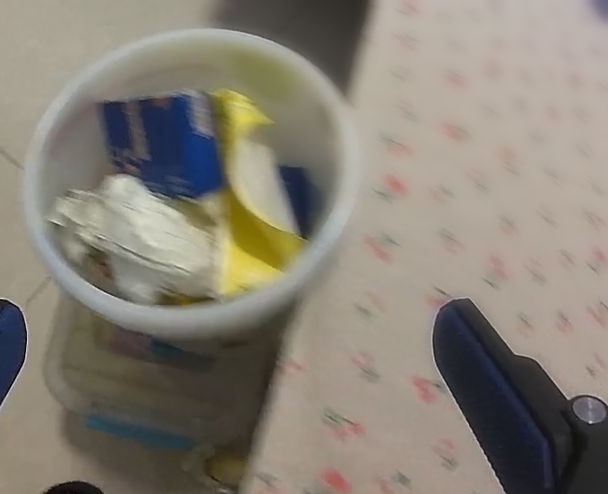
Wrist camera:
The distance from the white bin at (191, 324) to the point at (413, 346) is 11.1 cm.
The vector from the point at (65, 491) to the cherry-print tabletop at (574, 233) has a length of 50.5 cm.
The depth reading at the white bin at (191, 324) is 23.1 cm.
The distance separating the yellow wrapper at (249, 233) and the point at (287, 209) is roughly 3.2 cm.
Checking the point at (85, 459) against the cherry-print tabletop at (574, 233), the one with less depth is the cherry-print tabletop at (574, 233).
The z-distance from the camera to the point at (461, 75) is 33.5 cm.
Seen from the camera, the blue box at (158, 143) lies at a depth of 27.2 cm.
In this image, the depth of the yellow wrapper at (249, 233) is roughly 27.5 cm.
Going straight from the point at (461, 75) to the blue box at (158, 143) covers 21.6 cm.
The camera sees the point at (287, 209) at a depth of 29.5 cm.
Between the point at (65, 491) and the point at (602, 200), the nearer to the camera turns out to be the point at (602, 200).
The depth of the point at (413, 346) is 25.1 cm.
